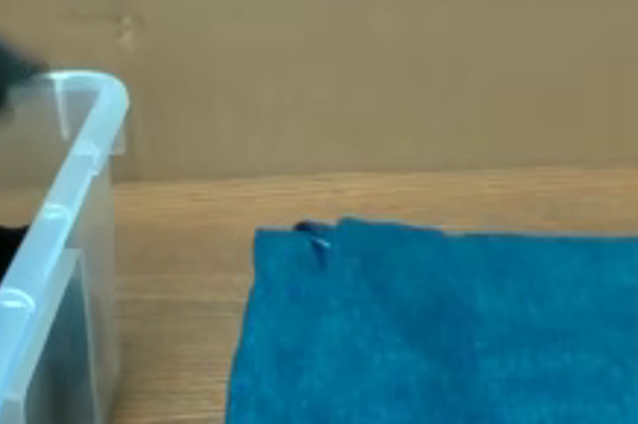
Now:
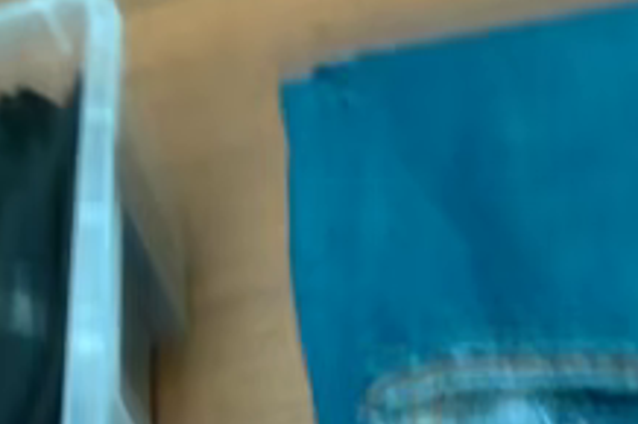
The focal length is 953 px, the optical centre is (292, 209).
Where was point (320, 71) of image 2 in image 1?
[301, 226]
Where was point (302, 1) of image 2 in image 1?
[290, 204]
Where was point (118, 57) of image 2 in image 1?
[118, 121]
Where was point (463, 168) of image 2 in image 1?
[429, 318]
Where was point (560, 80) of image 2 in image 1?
[533, 278]
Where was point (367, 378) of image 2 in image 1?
out of view
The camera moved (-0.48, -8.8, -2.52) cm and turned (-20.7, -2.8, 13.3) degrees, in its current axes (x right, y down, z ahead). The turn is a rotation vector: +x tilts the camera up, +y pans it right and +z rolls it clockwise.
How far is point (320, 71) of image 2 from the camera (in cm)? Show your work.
Match in image 1: (301, 226)
Lens distortion: small
Without the rotation = (301, 226) rotated by (20.7, 2.8, -13.3) degrees = (312, -137)
Shift in y = -137 − 71 = -208 px
Pixels from centre = -137 − 209 = -346 px
Depth = (focal length × move down − pixels from centre × move ahead) / shift = (953 × (-8.8) − (-346) × (-2.52)) / (-208) = (-8386.4 − 871.92) / (-208) = -9258.32 / (-208) = 44.5 cm
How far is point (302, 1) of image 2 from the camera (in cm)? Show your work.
Match in image 1: (290, 204)
Lens distortion: small
Without the rotation = (290, 204) rotated by (20.7, 2.8, -13.3) degrees = (295, -159)
Shift in y = -159 − 1 = -160 px
Pixels from centre = -159 − 209 = -368 px
Depth = (focal length × move down − pixels from centre × move ahead) / shift = (953 × (-8.8) − (-368) × (-2.52)) / (-160) = (-8386.4 − 927.36) / (-160) = -9313.76 / (-160) = 58.2 cm
